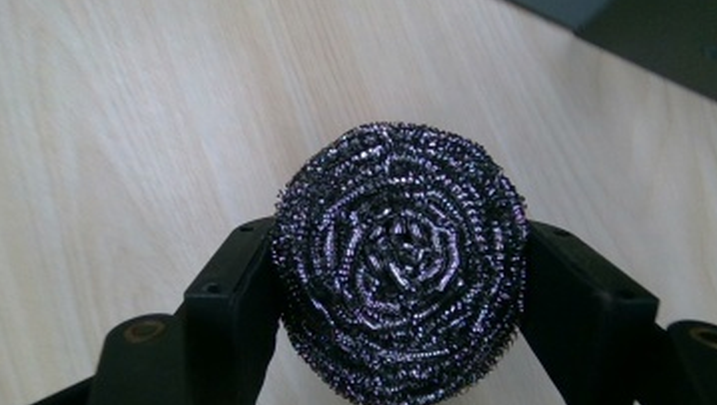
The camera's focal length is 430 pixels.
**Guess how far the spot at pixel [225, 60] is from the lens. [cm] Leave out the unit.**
14.6

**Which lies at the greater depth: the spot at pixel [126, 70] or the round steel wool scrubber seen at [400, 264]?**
spot at pixel [126, 70]

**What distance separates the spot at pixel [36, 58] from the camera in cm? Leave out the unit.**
14.5

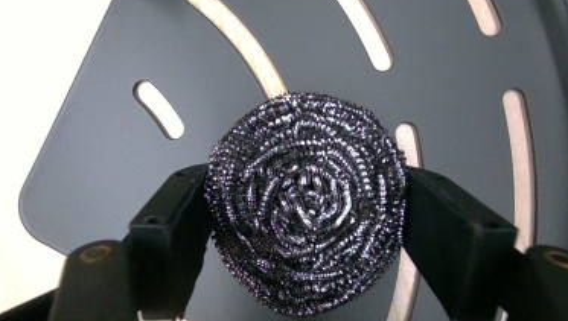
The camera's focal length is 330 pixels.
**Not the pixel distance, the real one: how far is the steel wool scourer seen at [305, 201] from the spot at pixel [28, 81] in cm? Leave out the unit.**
12.2

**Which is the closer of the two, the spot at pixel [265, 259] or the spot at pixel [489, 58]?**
spot at pixel [265, 259]

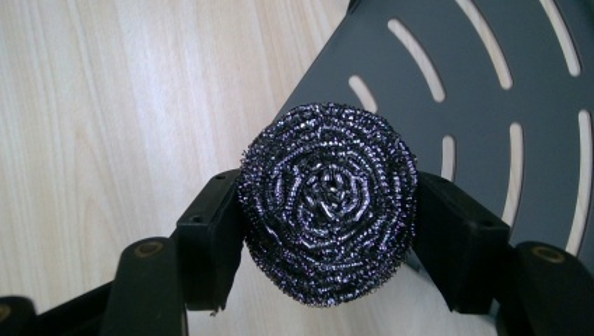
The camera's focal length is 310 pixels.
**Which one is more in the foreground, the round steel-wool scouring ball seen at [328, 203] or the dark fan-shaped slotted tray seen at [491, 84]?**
round steel-wool scouring ball

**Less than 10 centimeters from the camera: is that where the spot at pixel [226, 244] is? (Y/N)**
Y

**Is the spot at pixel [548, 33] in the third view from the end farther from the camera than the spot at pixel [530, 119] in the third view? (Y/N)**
N

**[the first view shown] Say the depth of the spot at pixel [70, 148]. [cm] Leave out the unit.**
14.3

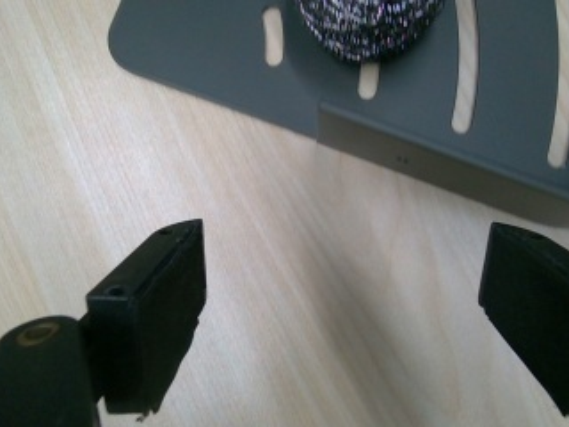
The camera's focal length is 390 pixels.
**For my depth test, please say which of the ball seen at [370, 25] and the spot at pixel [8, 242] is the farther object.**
spot at pixel [8, 242]

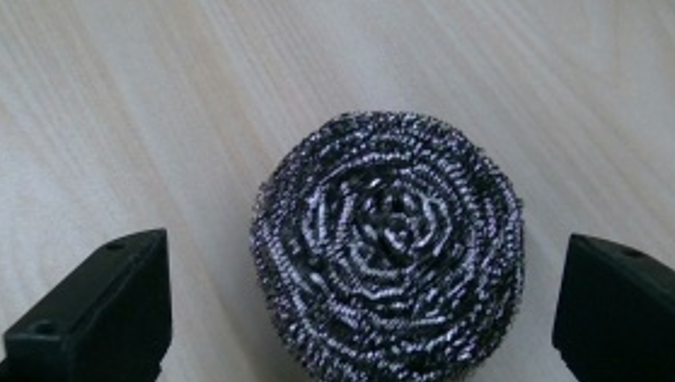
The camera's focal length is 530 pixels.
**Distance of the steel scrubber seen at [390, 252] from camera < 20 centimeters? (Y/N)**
Y

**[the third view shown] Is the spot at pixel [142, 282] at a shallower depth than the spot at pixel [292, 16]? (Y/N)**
Y

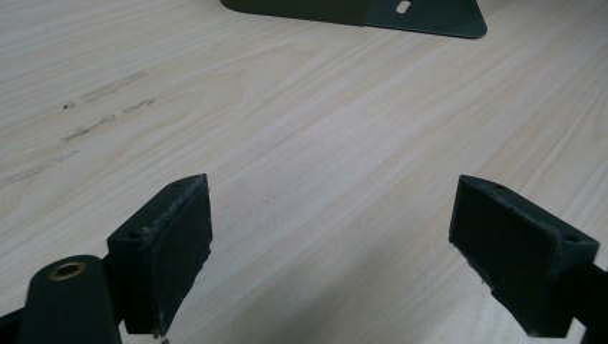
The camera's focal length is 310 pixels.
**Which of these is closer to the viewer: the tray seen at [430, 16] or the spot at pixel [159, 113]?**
spot at pixel [159, 113]

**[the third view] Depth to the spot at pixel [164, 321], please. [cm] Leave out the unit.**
4.8

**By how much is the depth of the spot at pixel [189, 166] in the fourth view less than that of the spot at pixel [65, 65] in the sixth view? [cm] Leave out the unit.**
3.6

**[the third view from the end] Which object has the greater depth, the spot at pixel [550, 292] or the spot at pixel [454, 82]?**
spot at pixel [454, 82]

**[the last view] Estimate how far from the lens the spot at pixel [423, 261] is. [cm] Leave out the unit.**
14.6

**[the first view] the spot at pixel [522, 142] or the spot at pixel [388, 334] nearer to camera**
spot at pixel [388, 334]

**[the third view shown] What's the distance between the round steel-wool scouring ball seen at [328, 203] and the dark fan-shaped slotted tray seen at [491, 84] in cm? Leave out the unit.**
15.9

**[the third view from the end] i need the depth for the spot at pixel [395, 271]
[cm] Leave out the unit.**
15.3

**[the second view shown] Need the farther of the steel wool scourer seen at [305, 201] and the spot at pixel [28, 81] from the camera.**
spot at pixel [28, 81]

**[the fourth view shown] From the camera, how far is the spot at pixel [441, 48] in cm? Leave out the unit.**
15.5

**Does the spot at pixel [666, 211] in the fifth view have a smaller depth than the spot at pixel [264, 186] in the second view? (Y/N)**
N

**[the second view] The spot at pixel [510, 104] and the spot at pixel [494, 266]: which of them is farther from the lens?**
spot at pixel [510, 104]

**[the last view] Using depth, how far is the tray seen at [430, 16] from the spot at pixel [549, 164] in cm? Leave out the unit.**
15.0

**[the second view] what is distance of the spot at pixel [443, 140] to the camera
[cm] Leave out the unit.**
12.4

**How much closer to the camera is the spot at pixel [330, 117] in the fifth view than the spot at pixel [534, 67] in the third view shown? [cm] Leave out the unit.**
2.7

